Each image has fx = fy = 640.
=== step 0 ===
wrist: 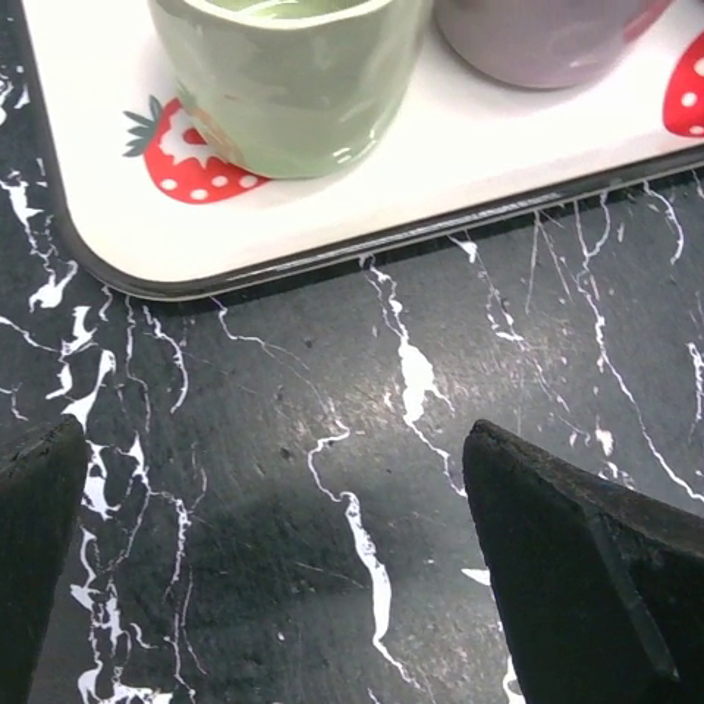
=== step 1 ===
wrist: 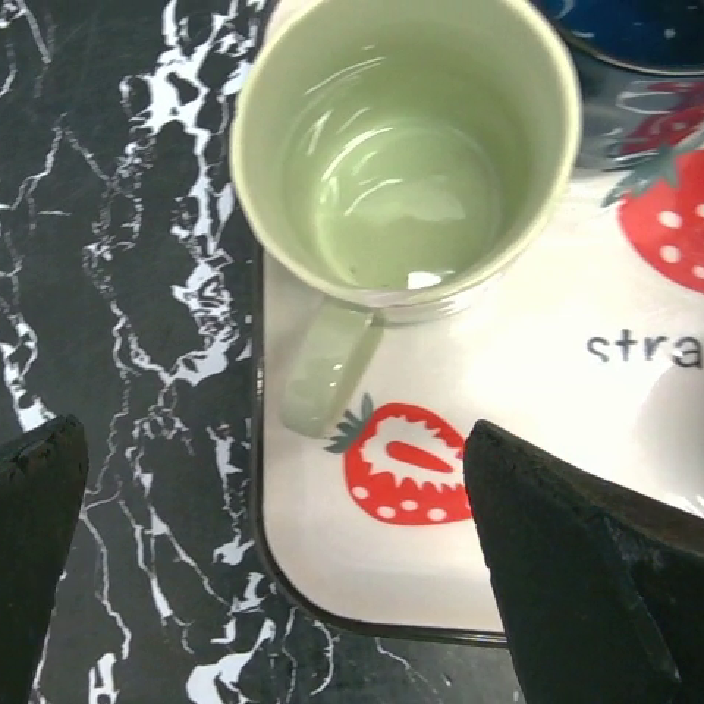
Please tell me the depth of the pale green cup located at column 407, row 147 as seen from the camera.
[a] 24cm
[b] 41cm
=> [a]
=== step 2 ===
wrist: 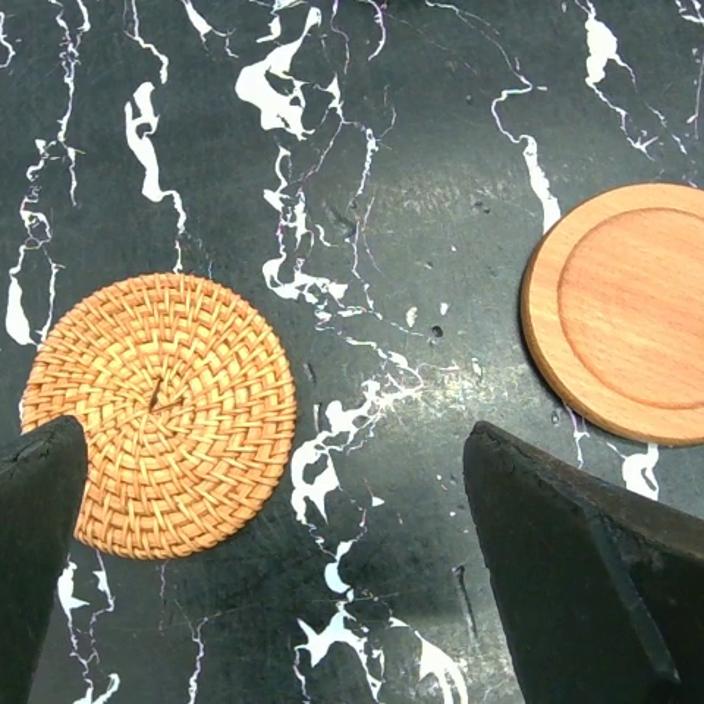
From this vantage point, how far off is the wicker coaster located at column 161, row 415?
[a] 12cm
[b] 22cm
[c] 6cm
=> [b]
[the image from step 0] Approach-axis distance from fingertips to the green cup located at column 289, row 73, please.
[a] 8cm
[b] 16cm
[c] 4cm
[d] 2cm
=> [a]
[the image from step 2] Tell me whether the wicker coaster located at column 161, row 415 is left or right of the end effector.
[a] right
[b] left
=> [b]
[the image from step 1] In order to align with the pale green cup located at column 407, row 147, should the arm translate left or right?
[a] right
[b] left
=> [a]
